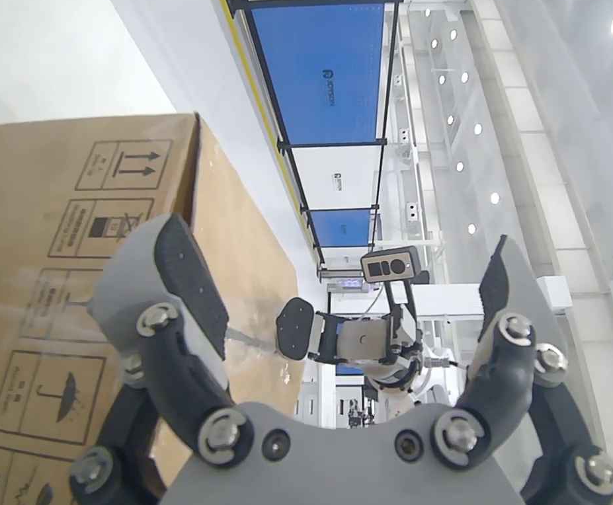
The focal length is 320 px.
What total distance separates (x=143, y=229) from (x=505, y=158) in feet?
22.955

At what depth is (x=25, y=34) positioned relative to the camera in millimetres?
241

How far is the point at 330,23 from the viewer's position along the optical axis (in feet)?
6.915

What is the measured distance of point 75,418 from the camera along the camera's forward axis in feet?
0.448

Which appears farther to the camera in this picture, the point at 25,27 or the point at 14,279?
the point at 25,27

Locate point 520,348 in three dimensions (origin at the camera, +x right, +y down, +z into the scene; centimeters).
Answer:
(5.1, 2.3, 7.2)

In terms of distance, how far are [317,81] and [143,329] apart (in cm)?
290.4

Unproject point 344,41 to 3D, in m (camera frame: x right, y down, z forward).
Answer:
(0.279, -1.600, 2.223)

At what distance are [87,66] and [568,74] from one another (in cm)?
681.3

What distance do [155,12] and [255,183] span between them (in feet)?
4.923

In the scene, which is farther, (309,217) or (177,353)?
(309,217)

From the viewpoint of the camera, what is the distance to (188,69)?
1.642 meters

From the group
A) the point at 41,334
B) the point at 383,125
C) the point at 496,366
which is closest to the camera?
the point at 496,366

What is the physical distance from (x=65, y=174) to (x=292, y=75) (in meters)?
2.772

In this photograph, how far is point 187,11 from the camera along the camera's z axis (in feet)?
5.166

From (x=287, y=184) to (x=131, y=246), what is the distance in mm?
3700

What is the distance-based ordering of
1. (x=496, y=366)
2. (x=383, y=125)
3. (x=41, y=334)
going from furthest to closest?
(x=383, y=125)
(x=41, y=334)
(x=496, y=366)

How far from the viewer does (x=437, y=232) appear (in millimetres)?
7120

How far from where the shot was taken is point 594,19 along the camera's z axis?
3815mm

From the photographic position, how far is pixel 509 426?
63 mm

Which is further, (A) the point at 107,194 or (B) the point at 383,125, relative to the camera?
(B) the point at 383,125

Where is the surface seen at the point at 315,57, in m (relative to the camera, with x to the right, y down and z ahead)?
(0.064, -1.550, 2.376)

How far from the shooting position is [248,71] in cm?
241.6
